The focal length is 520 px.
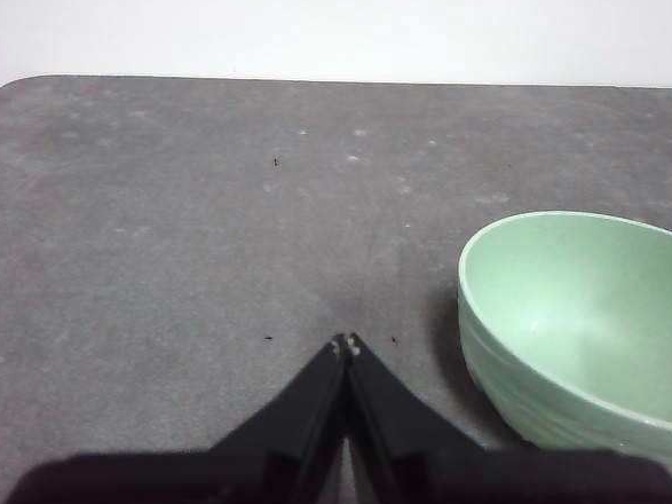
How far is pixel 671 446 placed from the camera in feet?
0.574

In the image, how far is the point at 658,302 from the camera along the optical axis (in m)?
0.284

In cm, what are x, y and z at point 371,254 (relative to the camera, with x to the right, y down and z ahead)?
(2.6, 0.2, 38.1)

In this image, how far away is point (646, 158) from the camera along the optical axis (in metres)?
0.557

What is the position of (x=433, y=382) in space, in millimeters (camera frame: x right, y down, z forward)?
(53, 71, 283)

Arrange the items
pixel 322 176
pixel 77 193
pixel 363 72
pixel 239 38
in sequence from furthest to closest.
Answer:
pixel 363 72 → pixel 239 38 → pixel 322 176 → pixel 77 193

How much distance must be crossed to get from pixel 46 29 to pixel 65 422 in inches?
23.65

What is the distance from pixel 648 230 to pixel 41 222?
40.5 cm

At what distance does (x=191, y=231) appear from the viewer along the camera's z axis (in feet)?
1.291

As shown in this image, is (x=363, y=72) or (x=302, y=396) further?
(x=363, y=72)

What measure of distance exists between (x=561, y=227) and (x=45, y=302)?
1.007 feet

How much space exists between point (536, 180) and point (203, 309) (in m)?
0.345

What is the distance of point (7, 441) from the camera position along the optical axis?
0.240 m

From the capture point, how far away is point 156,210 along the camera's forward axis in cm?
41.7

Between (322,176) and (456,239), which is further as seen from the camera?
(322,176)

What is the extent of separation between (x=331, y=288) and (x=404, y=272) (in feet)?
0.183

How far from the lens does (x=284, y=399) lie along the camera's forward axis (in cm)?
9.7

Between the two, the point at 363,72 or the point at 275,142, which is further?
the point at 363,72

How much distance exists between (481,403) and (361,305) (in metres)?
0.097

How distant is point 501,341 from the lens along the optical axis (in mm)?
205

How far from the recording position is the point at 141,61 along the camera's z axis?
27.48 inches

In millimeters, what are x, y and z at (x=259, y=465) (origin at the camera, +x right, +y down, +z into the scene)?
(-8, 23, 56)

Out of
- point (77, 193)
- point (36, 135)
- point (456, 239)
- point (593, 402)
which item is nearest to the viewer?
point (593, 402)
